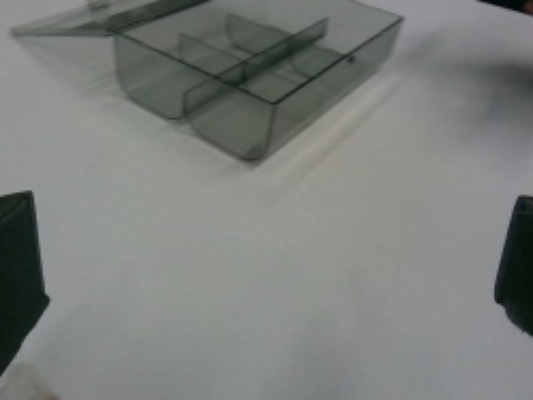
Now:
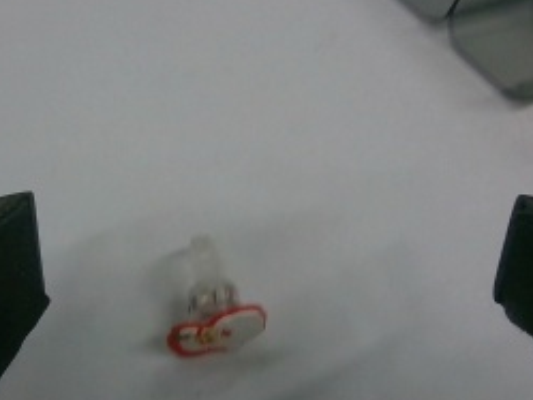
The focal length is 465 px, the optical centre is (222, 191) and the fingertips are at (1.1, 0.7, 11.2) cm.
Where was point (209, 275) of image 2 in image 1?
[30, 395]
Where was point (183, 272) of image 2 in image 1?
out of view
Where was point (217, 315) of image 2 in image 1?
out of view
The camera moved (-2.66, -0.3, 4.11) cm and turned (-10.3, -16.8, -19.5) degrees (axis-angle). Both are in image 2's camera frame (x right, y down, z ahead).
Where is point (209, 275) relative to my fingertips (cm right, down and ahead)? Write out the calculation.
Same point in image 1: (30, 395)
Lens distortion: small
Without the rotation = (30, 395) rotated by (10.3, 16.8, 19.5) degrees = (144, 247)
Shift in x = 144 − 209 = -65 px
Pixels from centre = 144 − 222 = -78 px
Depth = (focal length × move right − pixels from centre × move ahead) ÷ shift = (465 × (-2.66) − (-78) × 4.11) ÷ (-65) = (-1236.9 − (-320.58)) ÷ (-65) = -916.32 ÷ (-65) = 14.1 cm
Right of the camera = (x − centre x) × depth ÷ focal length = (209 − 222) × 14.1 ÷ 465 = -0.4 cm
Down from the camera = (y − centre y) × depth ÷ focal length = (275 − 191) × 14.1 ÷ 465 = 2.5 cm
Offset = (right, down, depth) − fingertips = (-0.4, 2.5, 14.1) − (1.1, 0.7, 11.2) = (-1.5, 1.8, 2.9) cm
Between the fingers? no
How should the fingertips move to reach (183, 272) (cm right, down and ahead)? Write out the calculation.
Same point in image 1: out of view, so can't triangulate
Depth ≈ 14.4 cm
Right of the camera = (x − centre x) × depth ÷ focal length = (183 − 222) × 14.4 ÷ 465 = -1.2 cm
Down from the camera = (y − centre y) × depth ÷ focal length = (272 − 191) × 14.4 ÷ 465 = 2.5 cm
Offset = (right, down, depth) − fingertips = (-1.2, 2.5, 14.4) − (1.1, 0.7, 11.2) = (-2.3, 1.8, 3.2) cm
Between the fingers? no
